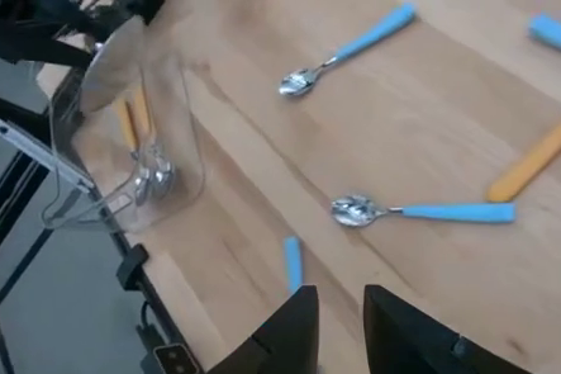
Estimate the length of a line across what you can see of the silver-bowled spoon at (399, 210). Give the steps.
Real size ≈ 15.6 cm
Edges: (332, 210), (514, 210)
Size in the image = 514 - 332 = 182 px
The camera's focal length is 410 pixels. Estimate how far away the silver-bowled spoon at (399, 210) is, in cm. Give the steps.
Depth = focal length * real size / size in the image = 410 * 15.6 / 182 = 35.1 cm
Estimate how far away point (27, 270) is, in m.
2.17
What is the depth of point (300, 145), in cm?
43.5
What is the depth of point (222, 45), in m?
0.52
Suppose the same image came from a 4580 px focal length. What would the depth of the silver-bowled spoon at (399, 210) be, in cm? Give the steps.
Depth = focal length * real size / size in the image = 4580 * 15.6 / 182 = 392.6 cm
